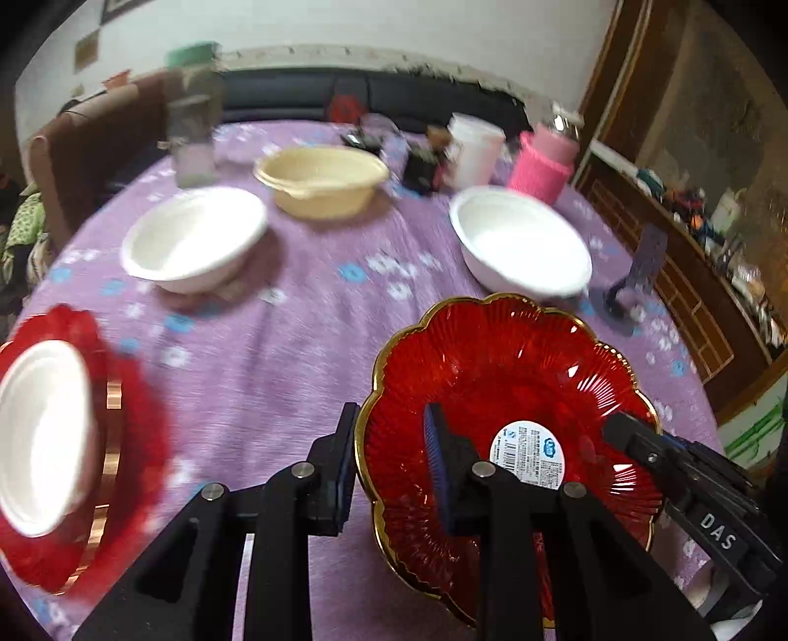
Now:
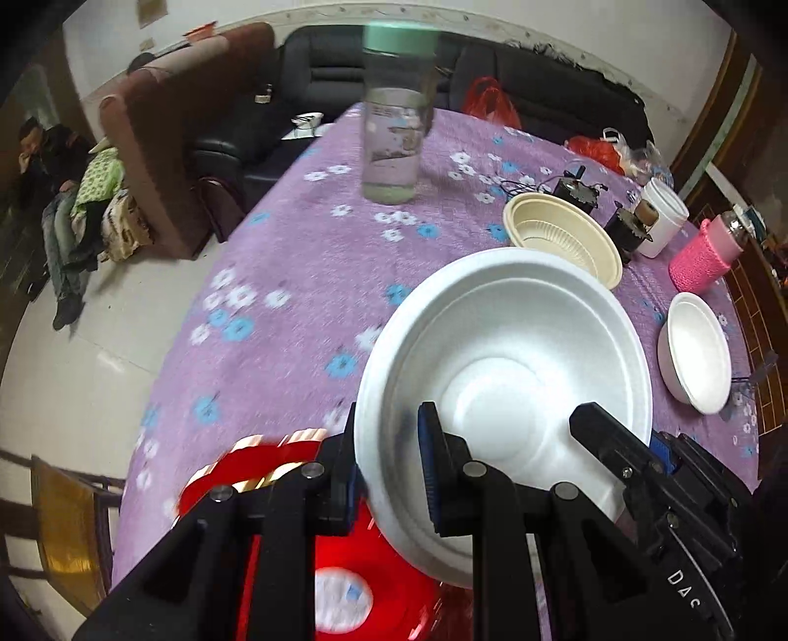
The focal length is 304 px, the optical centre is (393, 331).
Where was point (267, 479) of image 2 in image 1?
[33, 343]
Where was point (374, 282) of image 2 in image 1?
hidden
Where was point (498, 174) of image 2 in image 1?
hidden
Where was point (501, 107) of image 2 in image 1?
[354, 118]
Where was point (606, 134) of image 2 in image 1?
hidden
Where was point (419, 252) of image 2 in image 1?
hidden
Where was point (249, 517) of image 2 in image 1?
on the gripper
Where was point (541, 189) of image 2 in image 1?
hidden
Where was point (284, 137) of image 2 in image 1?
hidden
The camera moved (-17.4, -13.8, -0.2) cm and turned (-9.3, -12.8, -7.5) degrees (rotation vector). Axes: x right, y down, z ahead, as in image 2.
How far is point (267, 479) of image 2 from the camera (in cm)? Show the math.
Same point in image 1: (33, 343)
Lens distortion: too large to triangulate
Estimated depth: about 15.9 cm
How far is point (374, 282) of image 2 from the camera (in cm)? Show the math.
Same point in image 1: hidden, so can't triangulate
Estimated depth: about 27.6 cm
